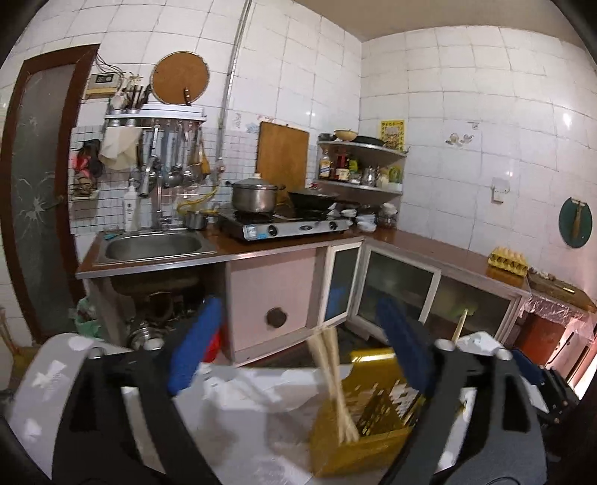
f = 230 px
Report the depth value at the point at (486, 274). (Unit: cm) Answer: Approximately 89.6 cm.
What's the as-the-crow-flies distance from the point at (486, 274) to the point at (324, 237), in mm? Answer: Approximately 947 mm.
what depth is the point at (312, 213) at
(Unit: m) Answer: Approximately 1.394 m.
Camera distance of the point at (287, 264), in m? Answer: Approximately 1.180 m.
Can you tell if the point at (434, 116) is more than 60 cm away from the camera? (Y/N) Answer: Y.
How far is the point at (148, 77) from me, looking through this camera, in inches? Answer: Approximately 34.0 in.
